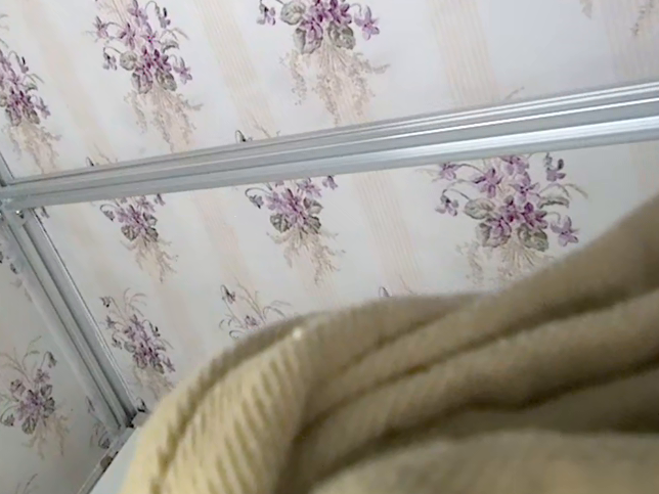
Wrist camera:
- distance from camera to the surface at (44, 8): 70 cm
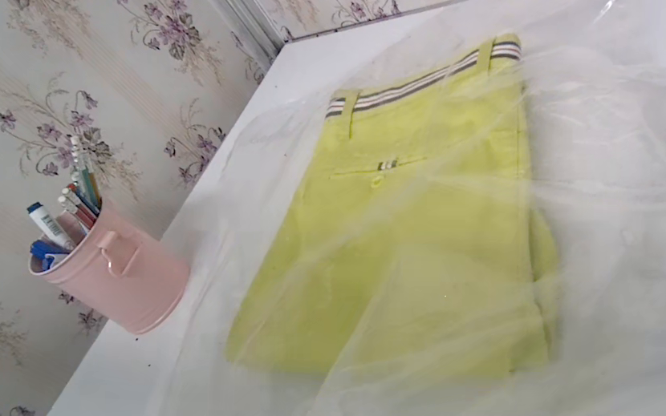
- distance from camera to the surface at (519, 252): 38 cm
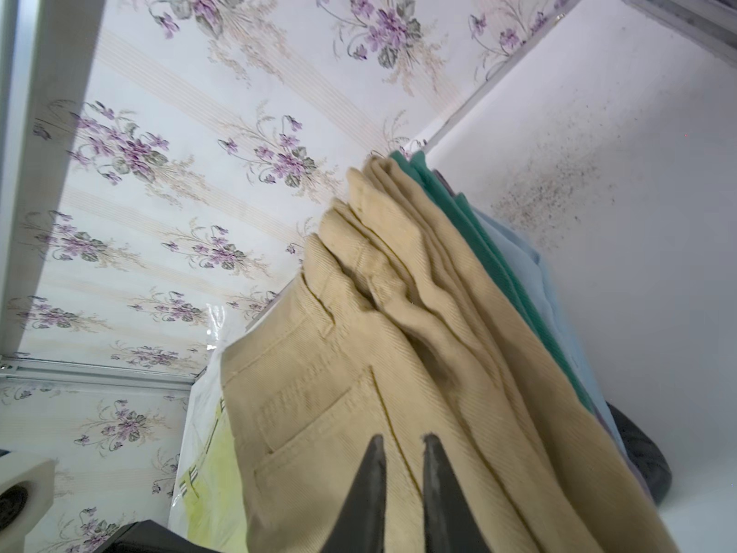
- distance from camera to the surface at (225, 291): 69 cm
